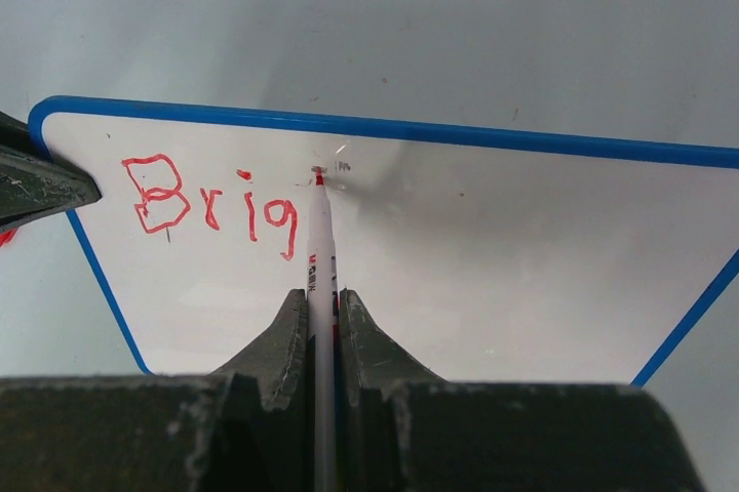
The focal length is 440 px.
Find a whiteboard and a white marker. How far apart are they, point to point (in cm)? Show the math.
Whiteboard: at (543, 251), depth ~ 17.9 cm
White marker: at (322, 294), depth ~ 12.8 cm
Offset across the image ~ 9.0 cm
Depth offset = 17.9 - 12.8 = 5.1 cm
Total distance = sqrt(offset across the image**2 + depth offset**2) = sqrt(9.0**2 + 5.1**2) = 10.3 cm
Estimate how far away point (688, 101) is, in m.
0.315
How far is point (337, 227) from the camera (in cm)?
19.0
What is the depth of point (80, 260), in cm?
35.5
